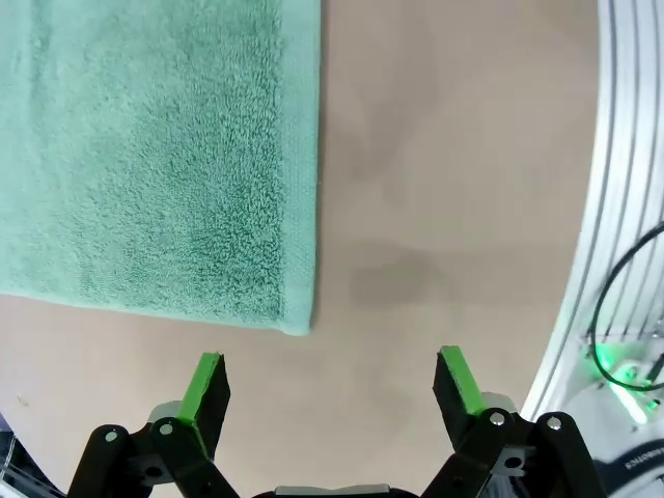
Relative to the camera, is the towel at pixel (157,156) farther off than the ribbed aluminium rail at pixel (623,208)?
No.
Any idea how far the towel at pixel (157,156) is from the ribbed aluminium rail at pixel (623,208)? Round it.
39 centimetres.
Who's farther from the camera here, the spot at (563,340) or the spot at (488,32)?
The spot at (563,340).
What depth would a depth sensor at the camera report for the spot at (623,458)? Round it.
26 centimetres.
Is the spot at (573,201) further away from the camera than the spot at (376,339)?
No.
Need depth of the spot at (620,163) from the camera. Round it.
27 centimetres.
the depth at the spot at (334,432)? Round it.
24 centimetres.
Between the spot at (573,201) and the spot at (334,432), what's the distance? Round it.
21 centimetres.
